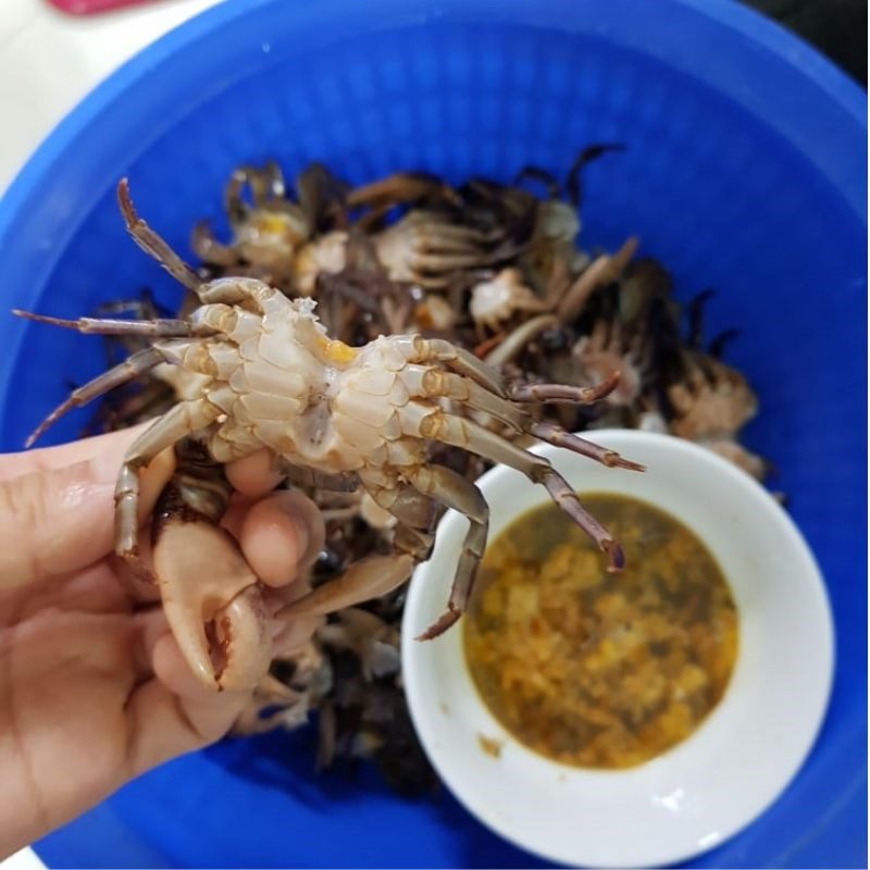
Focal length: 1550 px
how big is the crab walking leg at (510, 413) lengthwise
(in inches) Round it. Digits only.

2

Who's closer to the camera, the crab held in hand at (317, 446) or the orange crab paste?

crab held in hand

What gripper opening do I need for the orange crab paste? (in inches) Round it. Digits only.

3

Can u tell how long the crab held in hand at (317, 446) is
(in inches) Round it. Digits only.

4

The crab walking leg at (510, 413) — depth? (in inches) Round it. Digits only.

12

